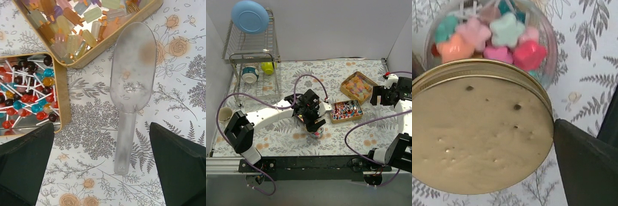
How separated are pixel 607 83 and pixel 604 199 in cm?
19.0

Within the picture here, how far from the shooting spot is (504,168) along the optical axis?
16.0 centimetres

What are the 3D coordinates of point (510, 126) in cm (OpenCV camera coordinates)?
(-0.2, 1.1, 14.6)

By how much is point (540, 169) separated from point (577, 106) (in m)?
0.070

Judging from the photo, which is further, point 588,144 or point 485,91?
point 485,91

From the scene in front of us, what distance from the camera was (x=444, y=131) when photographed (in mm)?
141

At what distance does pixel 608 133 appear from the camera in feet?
0.964

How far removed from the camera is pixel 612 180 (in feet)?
0.299

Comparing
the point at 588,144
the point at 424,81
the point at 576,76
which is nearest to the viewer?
the point at 588,144

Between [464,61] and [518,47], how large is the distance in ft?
0.219

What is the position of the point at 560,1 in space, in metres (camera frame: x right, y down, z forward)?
(0.036, -0.082, 0.236)

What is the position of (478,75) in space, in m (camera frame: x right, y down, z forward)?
(-0.016, -0.012, 0.129)

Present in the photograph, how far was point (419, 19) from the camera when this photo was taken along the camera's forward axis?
21.3 centimetres

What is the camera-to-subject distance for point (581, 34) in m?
0.250

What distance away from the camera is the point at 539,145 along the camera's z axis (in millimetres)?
155

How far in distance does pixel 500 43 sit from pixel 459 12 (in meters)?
0.035

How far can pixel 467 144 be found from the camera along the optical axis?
14.8 centimetres

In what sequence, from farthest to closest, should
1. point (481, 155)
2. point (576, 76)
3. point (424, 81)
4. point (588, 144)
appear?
point (576, 76)
point (481, 155)
point (424, 81)
point (588, 144)

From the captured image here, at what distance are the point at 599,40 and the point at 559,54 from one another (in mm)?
37

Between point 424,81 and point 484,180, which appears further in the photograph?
point 484,180

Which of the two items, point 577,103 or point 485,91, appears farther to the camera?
point 577,103

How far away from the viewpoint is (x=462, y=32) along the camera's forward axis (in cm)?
18.6
